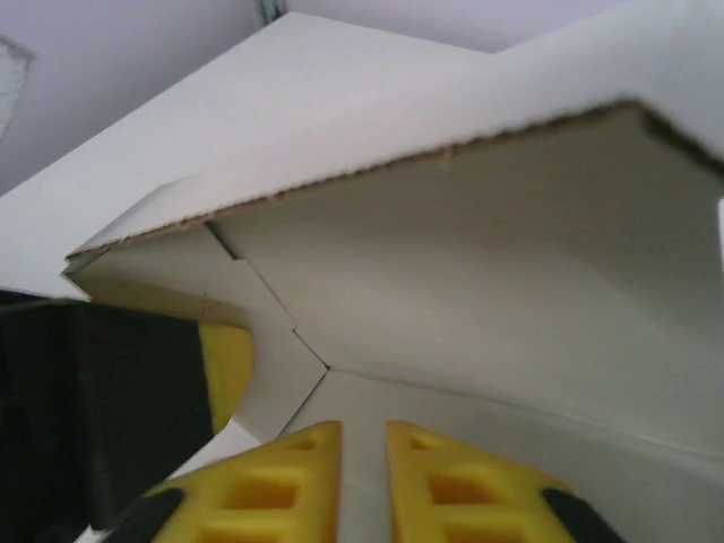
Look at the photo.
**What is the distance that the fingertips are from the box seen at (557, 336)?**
Close to 5.0 cm.

